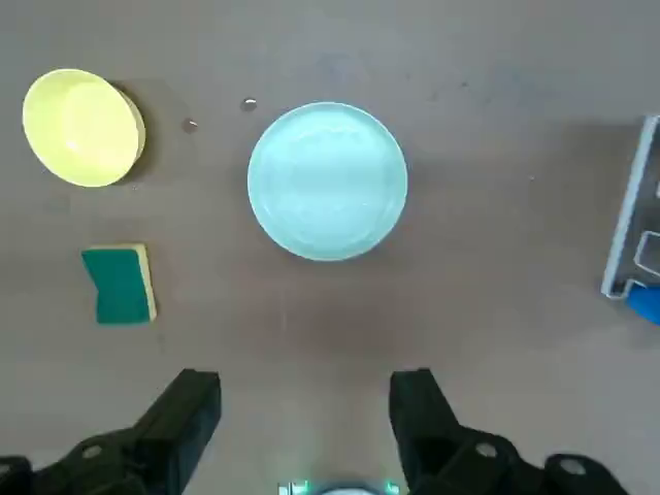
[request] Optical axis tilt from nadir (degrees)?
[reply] 19 deg
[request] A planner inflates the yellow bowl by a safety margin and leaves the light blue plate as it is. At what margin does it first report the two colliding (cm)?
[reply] 11.3 centimetres
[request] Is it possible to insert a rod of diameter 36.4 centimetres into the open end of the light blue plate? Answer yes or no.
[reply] no
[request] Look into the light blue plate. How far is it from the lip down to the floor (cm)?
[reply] 1.4 centimetres
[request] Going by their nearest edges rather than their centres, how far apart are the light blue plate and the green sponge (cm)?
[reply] 14.6 centimetres
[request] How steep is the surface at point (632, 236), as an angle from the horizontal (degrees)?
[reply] 7 deg
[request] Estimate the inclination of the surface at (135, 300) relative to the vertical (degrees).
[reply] 87 deg
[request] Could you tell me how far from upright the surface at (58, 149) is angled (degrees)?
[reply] 21 deg
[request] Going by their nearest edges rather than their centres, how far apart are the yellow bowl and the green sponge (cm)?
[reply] 7.6 centimetres
